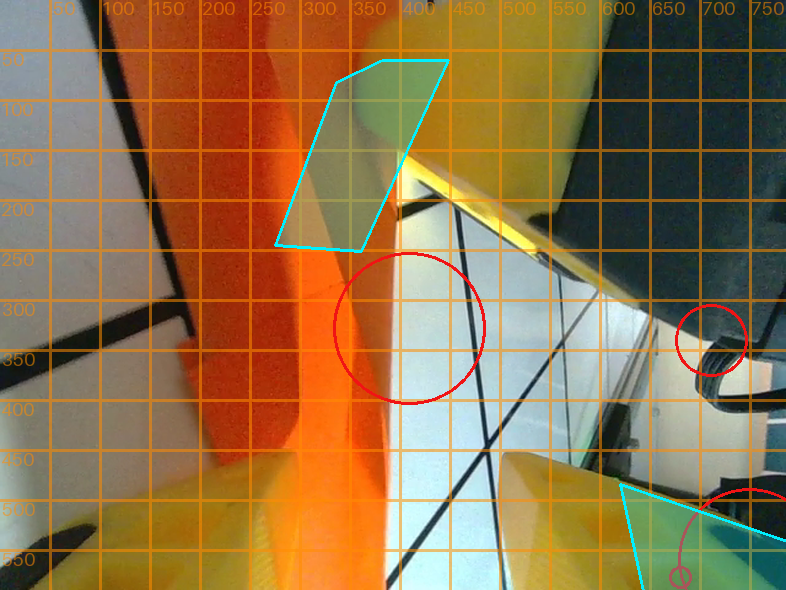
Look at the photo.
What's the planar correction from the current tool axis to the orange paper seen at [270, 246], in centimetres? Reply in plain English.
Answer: Move 2.6 cm left and 3.8 cm up.
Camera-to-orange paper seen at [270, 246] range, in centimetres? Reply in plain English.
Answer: Approximately 9.7 cm.
